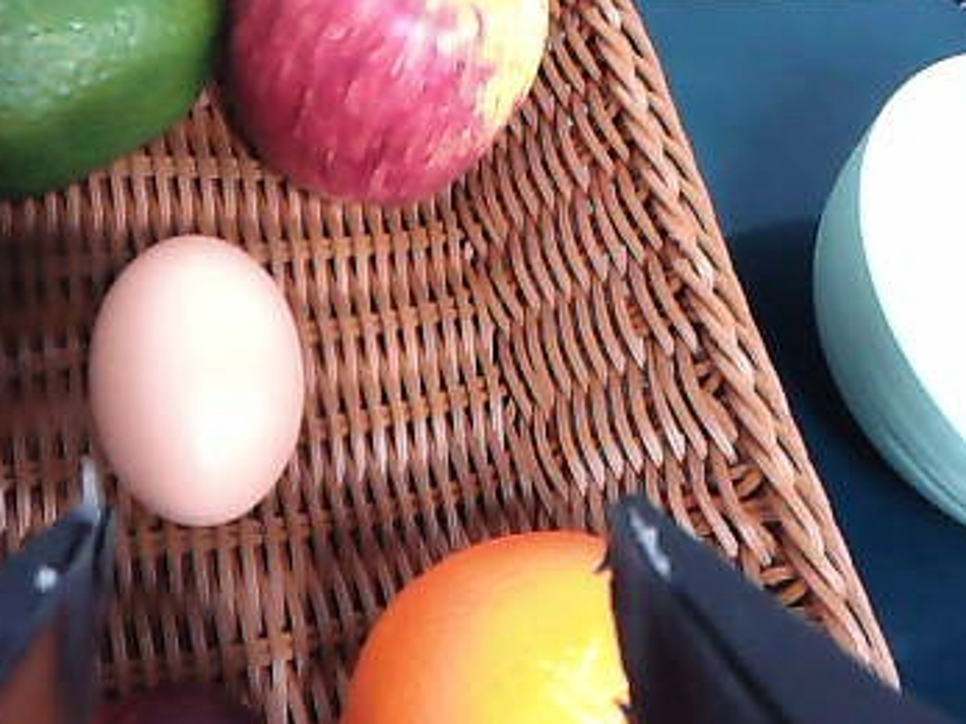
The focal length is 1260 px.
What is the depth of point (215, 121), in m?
0.315
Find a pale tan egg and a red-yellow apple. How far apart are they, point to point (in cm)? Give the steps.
Pale tan egg: at (199, 374), depth ~ 24.4 cm
Red-yellow apple: at (388, 6), depth ~ 25.9 cm
Offset in the image plane ~ 8.2 cm
Depth offset = 25.9 - 24.4 = 1.5 cm
Total distance = sqrt(offset in the image plane**2 + depth offset**2) = sqrt(8.2**2 + 1.5**2) = 8.3 cm
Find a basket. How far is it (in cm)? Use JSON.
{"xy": [533, 341], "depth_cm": 30.3}
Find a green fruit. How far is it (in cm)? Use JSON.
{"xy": [48, 43], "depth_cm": 25.1}
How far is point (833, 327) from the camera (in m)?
0.317
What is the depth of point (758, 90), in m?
0.390
